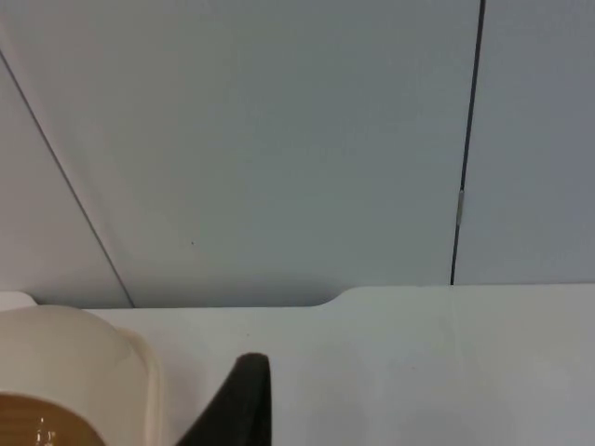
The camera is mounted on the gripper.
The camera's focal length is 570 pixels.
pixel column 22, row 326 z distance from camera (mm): 376
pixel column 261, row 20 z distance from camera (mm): 444
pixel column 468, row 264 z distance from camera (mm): 631
